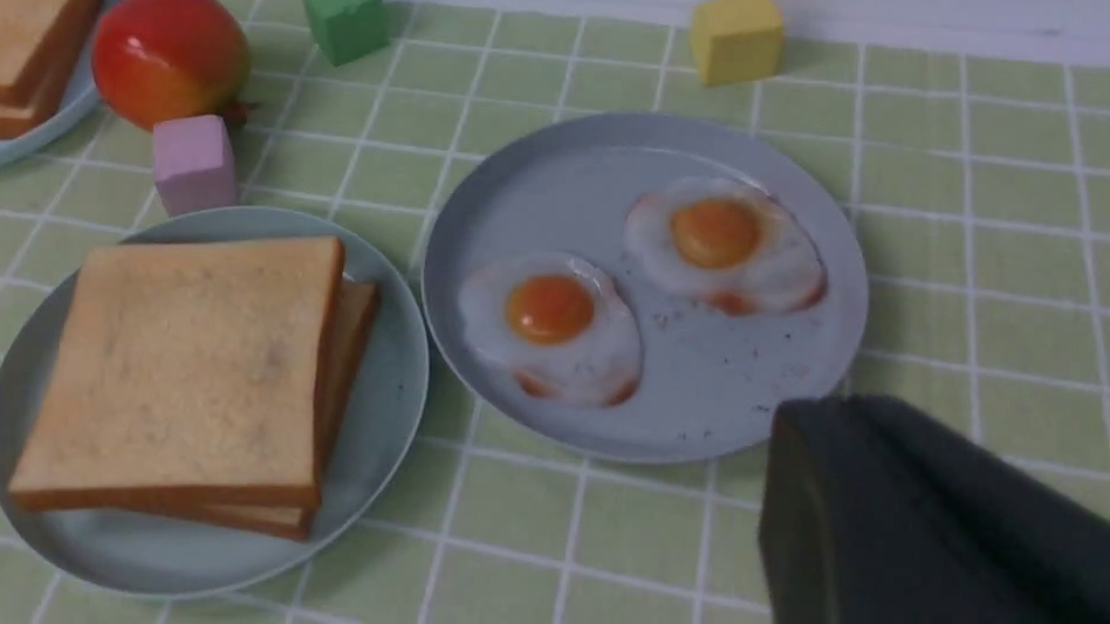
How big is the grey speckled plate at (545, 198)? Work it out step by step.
True span ≈ 18.6 cm
Edges: (428, 249), (863, 328)
Apparent span = √((863 - 428)² + (328 - 249)²) = 442 px
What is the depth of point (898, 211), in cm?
48.7
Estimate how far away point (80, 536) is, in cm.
42.6
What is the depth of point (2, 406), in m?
0.455
